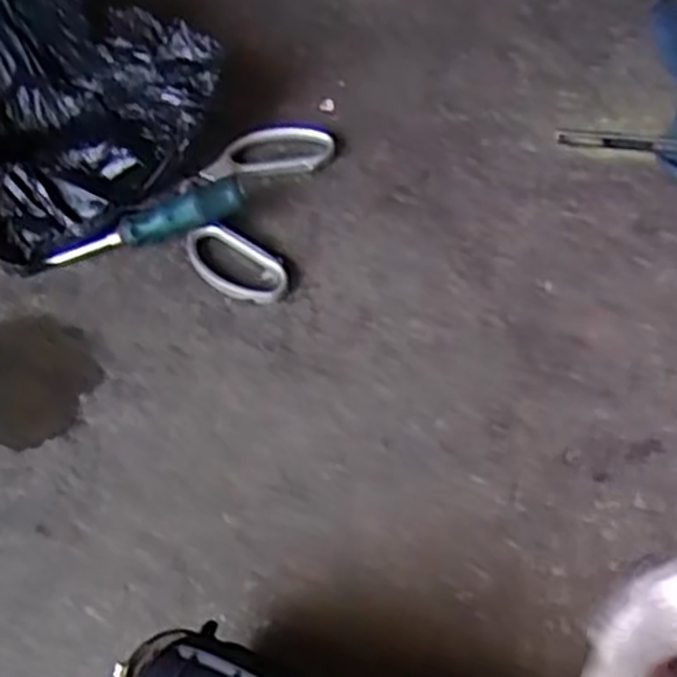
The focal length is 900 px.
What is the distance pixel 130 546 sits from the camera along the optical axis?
548 millimetres

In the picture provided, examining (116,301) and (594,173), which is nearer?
(116,301)

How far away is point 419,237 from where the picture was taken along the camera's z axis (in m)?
0.698

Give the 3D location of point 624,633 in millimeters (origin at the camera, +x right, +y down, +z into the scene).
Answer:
(115, 119, 374)

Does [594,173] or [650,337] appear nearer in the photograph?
[650,337]

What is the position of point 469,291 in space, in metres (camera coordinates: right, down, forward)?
(0.095, -0.034, 0.661)

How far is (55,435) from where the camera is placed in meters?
0.598

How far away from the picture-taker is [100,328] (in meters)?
0.647

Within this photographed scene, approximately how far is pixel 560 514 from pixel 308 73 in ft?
1.512

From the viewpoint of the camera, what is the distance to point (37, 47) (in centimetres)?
78.1

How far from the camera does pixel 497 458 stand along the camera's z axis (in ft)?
1.920

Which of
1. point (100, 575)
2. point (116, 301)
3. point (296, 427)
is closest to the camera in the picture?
point (100, 575)

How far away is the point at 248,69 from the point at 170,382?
0.299 metres

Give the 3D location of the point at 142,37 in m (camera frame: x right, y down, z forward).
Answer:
(-0.165, -0.253, 0.741)

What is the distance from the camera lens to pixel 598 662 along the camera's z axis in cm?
38.5

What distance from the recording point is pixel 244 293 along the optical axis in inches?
25.77

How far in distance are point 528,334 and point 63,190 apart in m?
0.374

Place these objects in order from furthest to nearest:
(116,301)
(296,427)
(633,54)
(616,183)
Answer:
(633,54) → (616,183) → (116,301) → (296,427)

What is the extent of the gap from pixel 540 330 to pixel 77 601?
357 mm

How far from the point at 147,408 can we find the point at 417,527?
0.651 feet

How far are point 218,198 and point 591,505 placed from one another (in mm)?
335

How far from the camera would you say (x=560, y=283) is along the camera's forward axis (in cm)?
67.1

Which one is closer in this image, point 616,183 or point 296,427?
point 296,427
